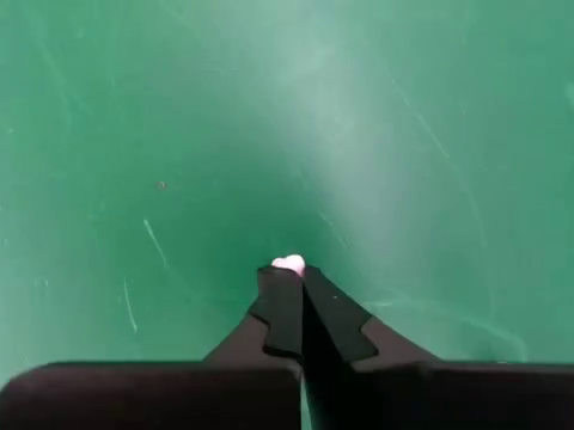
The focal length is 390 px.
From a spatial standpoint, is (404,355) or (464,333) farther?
(464,333)

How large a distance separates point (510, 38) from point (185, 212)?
88 millimetres

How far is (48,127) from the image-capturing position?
0.09 metres

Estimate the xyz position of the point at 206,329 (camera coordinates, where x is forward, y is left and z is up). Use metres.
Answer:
(0.096, 0.020, -0.029)

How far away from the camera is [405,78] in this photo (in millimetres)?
94

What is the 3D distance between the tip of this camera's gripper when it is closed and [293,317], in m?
0.04

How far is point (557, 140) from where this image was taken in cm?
9.7

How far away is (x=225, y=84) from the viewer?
92 mm

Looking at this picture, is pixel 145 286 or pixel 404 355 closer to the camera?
pixel 404 355

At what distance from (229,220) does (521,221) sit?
7.2cm

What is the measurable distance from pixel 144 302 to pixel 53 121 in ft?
0.16

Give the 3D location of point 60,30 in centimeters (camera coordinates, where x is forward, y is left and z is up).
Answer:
(8.9, 5.4, 4.4)

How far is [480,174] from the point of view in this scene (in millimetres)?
97

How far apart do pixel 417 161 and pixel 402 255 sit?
0.075 feet

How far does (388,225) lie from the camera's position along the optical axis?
0.10 m

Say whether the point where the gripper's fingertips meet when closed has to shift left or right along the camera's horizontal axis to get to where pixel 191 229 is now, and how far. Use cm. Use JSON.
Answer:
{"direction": "left", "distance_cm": 2.7}

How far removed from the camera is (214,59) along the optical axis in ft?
0.30

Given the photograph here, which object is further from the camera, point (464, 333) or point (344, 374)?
point (464, 333)

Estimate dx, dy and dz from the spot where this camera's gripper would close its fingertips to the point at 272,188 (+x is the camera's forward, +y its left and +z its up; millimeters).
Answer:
(-15, 8, 25)

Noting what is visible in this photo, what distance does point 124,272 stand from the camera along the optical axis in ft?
0.31

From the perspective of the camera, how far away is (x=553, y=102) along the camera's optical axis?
9.6cm

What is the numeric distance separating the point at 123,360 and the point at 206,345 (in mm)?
22

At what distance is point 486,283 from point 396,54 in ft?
0.20

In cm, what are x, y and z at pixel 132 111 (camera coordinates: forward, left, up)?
(9.1, 3.7, 2.5)
